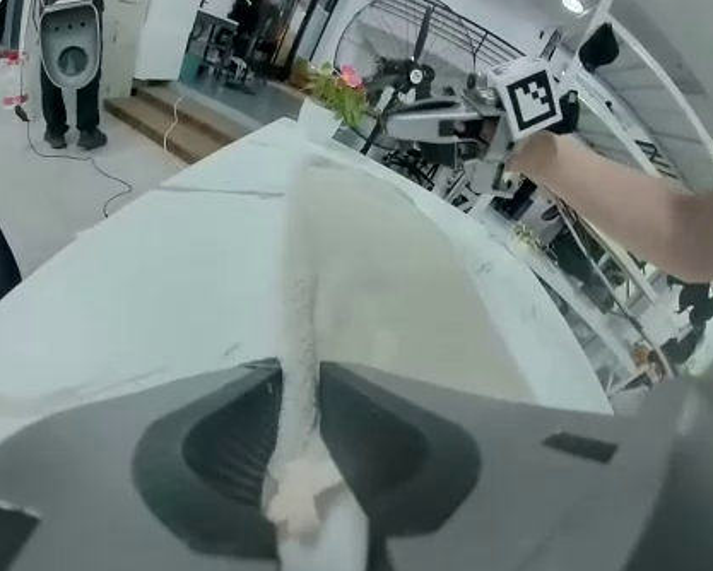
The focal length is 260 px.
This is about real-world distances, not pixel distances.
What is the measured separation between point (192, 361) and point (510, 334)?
0.319m

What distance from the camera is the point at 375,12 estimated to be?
4283 millimetres

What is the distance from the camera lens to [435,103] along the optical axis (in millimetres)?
278

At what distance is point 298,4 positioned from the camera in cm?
299.4

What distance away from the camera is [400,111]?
26.5cm

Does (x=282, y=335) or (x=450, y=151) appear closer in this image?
(x=282, y=335)

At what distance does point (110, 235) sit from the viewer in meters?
0.106

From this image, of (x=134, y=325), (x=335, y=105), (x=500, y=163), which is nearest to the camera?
(x=134, y=325)

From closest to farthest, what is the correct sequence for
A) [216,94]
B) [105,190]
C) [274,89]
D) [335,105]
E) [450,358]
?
1. [450,358]
2. [335,105]
3. [105,190]
4. [216,94]
5. [274,89]

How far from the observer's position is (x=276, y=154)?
11.96 inches

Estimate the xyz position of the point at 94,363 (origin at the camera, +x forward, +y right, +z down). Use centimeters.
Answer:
(7.2, -10.3, 3.8)

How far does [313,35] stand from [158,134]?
17.639 ft

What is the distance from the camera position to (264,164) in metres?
0.266

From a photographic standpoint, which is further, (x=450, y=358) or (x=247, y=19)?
(x=247, y=19)

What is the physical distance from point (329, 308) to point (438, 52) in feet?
25.123

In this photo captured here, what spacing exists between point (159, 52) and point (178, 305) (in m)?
2.890

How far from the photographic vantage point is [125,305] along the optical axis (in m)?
0.094

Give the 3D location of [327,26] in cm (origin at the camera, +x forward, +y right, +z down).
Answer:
(419.5, -35.5, -598.1)

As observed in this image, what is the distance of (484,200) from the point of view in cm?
122.7

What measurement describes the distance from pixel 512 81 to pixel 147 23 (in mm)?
2771

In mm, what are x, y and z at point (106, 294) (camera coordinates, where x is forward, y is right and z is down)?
(90, -119, 10)

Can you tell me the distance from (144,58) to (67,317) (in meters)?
2.822
